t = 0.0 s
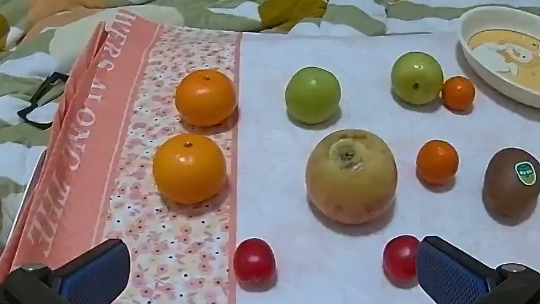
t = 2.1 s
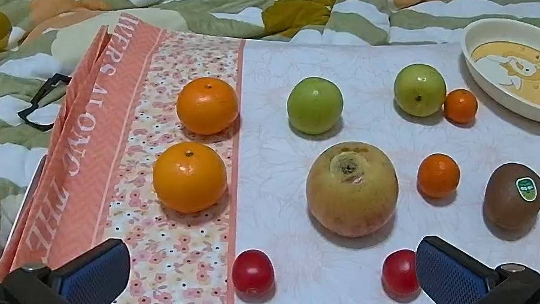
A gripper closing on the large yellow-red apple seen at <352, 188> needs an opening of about 7.0 cm.
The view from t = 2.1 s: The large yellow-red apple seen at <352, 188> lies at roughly 31.3 cm from the camera.
